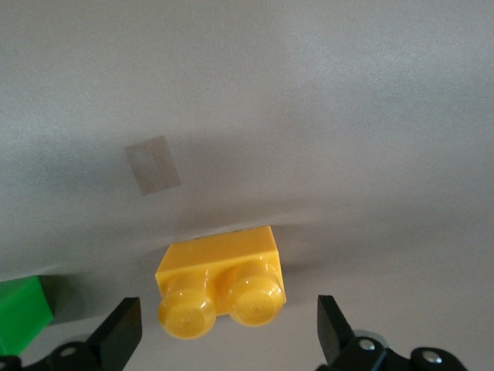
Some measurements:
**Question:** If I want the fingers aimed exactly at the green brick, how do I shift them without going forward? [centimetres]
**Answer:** 12.1 cm to the left / 1.1 cm down.

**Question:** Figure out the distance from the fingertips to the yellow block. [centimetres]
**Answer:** 1.4 cm.

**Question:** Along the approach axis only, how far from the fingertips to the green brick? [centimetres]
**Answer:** 0.7 cm.

